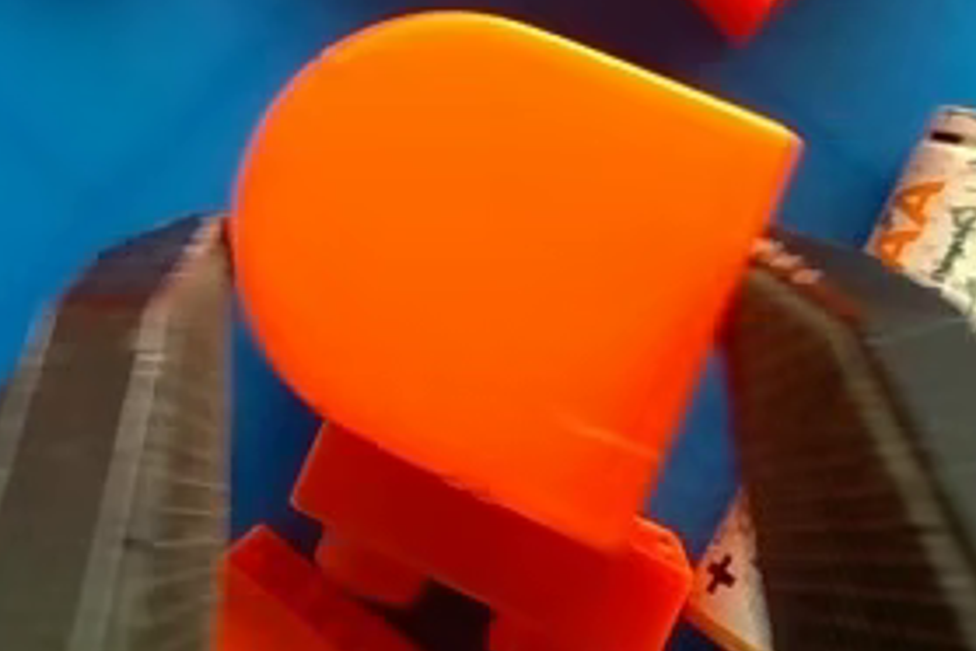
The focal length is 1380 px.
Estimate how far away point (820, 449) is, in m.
0.079
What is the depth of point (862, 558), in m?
0.071
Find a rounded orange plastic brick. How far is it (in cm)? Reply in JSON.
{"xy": [491, 253], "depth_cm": 9.1}
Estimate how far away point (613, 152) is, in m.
0.091
